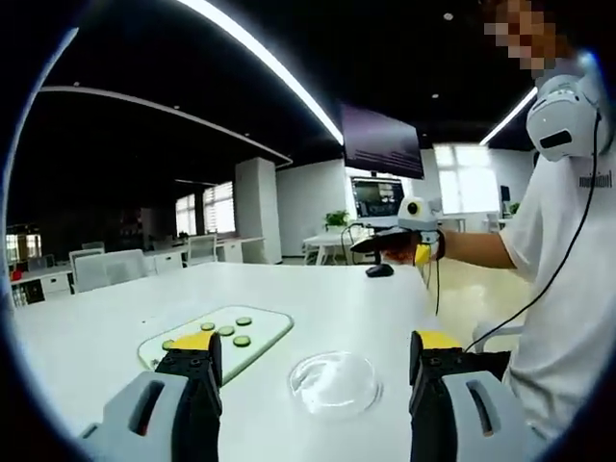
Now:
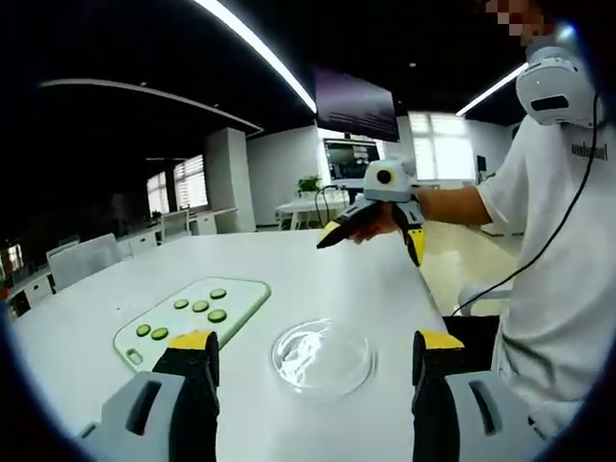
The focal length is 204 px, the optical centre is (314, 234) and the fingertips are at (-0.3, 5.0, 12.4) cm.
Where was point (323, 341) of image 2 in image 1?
[338, 370]
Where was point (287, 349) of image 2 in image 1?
[304, 375]
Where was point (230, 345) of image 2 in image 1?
[252, 367]
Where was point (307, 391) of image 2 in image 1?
[319, 412]
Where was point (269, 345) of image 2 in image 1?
[288, 369]
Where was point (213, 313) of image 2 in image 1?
[238, 338]
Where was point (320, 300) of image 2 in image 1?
[340, 334]
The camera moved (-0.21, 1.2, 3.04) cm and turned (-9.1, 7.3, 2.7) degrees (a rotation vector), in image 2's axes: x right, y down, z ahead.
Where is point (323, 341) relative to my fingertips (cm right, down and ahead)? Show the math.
Same point in image 1: (338, 370)
Lens distortion: too large to triangulate
Depth ≈ 21.4 cm
Right of the camera ≈ 1.1 cm
Down from the camera ≈ 12.4 cm
From the fingertips = (right, down, depth) − fingertips = (1.1, 12.4, 21.4) − (-0.3, 5.0, 12.4) = (1.4, 7.4, 9.0) cm
Is that point where the fingertips would close? no
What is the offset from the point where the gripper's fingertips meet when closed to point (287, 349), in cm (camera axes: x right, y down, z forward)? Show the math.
Same point in image 1: (304, 375)
Lens distortion: too large to triangulate
Depth ≈ 20.4 cm
Right of the camera ≈ -3.1 cm
Down from the camera ≈ 13.1 cm
From the fingertips = (right, down, depth) − fingertips = (-3.1, 13.1, 20.4) − (-0.3, 5.0, 12.4) = (-2.8, 8.1, 8.0) cm
Is that point where the fingertips would close? no
